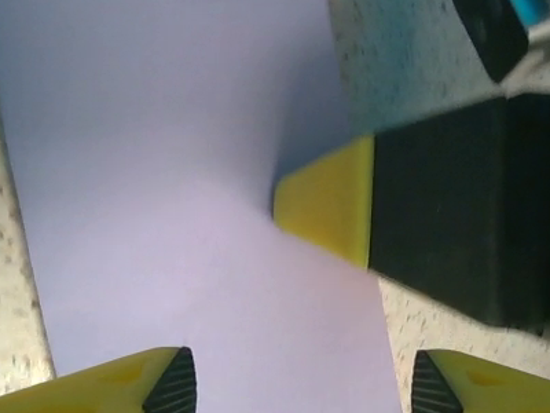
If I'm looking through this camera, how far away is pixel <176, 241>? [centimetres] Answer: It's 16.5 centimetres away.
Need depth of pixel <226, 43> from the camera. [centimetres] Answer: It's 16.7 centimetres away.
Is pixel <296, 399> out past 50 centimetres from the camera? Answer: No.
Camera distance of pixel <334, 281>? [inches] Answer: Approximately 8.2 inches.
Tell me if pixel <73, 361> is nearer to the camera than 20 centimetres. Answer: Yes.
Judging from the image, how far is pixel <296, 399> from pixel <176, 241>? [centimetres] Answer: Just about 8.2 centimetres.
